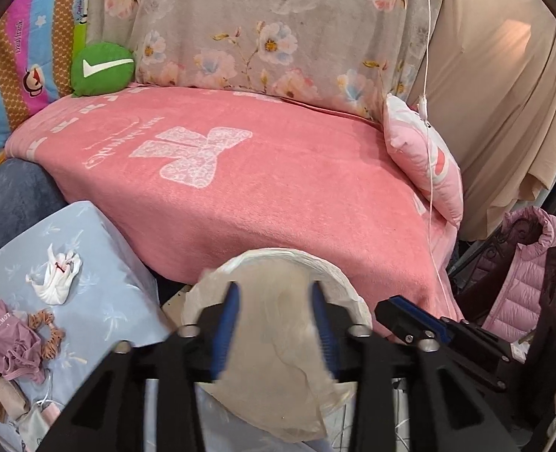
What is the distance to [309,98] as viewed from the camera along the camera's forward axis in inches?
31.91

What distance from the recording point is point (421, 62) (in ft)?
1.816

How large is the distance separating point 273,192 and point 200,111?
1.421 feet

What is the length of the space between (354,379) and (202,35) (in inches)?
41.81

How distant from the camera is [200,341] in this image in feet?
0.246

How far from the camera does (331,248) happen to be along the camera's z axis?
35.9 centimetres

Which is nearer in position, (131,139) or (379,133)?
(131,139)

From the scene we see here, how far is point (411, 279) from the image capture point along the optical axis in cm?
35.6

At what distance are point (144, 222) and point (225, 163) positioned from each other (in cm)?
20.0

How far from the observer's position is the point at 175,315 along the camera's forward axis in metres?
0.472

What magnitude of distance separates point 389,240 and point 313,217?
15.0cm

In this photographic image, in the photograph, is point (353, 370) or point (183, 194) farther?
point (183, 194)

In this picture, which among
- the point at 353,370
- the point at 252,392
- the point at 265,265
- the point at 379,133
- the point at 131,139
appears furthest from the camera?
the point at 379,133

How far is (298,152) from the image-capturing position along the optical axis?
1.773 feet

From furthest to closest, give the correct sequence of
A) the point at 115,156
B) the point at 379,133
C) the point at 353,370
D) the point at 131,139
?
1. the point at 379,133
2. the point at 131,139
3. the point at 115,156
4. the point at 353,370

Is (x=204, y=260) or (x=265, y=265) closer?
(x=265, y=265)

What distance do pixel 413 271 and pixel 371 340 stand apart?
35.5cm

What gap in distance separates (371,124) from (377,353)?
93.5 centimetres

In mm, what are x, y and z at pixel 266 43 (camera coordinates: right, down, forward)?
(-40, -677, 665)

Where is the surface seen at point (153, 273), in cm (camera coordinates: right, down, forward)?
(-30.4, 11.4, 49.9)

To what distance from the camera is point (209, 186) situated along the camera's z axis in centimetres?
39.0

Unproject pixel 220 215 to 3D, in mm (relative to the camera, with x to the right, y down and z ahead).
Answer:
(-91, -17, 363)

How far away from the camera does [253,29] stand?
0.626m
